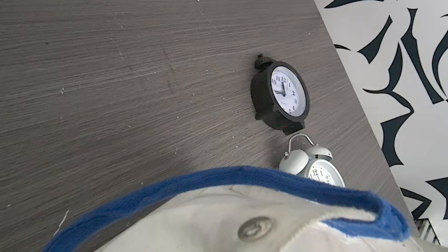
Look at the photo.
What are the camera-frame x, y, z coordinates of the black alarm clock, in inches? The axes are x forward, y left, z up.
[19.2, -2.5, 1.2]

Tell me the coordinates of the metal snap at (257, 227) in the camera's frame of reference, where the axes are x forward, y left, z up, in inches.
[4.3, -0.3, -1.5]

